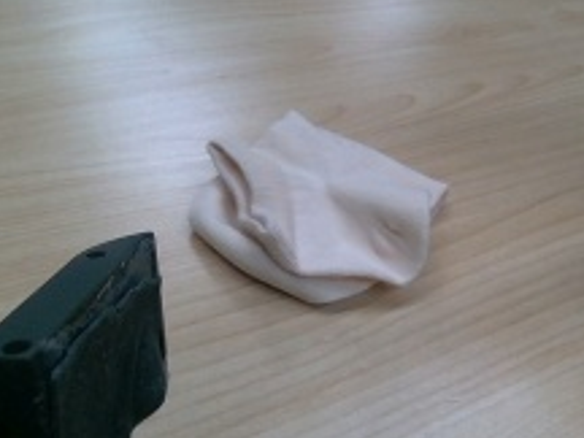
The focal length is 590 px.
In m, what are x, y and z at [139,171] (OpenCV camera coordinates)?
(-0.064, -0.019, 0.255)

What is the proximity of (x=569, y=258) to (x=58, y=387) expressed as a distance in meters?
0.22

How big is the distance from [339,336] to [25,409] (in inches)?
5.52

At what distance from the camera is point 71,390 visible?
0.225 ft

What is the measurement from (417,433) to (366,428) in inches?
0.62

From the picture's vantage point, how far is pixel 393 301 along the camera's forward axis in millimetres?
210

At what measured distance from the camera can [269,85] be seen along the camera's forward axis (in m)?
0.32

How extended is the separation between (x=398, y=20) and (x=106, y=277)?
0.36 meters

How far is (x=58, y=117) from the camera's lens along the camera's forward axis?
0.913 ft

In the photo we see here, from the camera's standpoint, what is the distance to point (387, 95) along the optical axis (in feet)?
1.05

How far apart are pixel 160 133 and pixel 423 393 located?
167 millimetres

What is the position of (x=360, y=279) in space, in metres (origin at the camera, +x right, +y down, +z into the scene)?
(0.025, 0.022, 0.206)

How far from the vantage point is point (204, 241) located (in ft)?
0.74

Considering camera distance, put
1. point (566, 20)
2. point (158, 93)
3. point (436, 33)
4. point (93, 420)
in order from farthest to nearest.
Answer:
point (566, 20) → point (436, 33) → point (158, 93) → point (93, 420)

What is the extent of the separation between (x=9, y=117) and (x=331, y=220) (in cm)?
15.7

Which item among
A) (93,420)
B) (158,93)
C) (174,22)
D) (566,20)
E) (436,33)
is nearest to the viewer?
(93,420)

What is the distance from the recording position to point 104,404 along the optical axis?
0.08m

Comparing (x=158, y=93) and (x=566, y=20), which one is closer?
(x=158, y=93)

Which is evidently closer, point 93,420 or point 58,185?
point 93,420

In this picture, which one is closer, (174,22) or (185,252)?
(185,252)

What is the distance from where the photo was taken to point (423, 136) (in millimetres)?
294

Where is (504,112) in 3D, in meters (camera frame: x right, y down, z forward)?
(0.117, -0.059, 0.320)

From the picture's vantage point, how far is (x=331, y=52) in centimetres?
35.1
